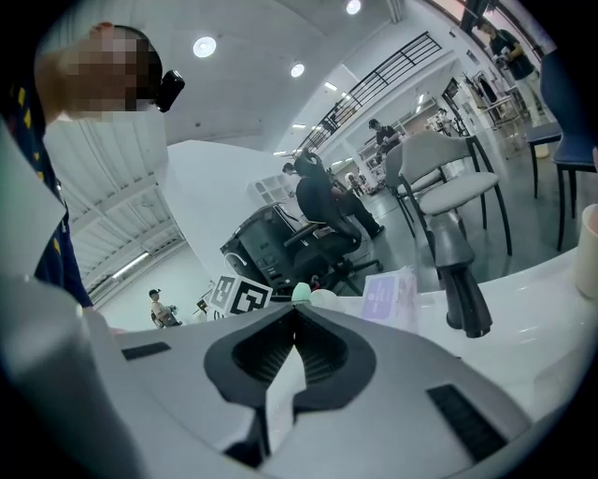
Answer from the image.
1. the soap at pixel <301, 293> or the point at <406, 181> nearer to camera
The soap at pixel <301, 293>
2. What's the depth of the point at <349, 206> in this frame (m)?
1.556 m
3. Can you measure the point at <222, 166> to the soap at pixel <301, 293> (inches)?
123.7 in
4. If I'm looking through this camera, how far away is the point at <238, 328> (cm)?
6.9 cm
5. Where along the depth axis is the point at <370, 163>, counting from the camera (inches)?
189.4 in
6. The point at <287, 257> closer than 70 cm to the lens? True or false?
False
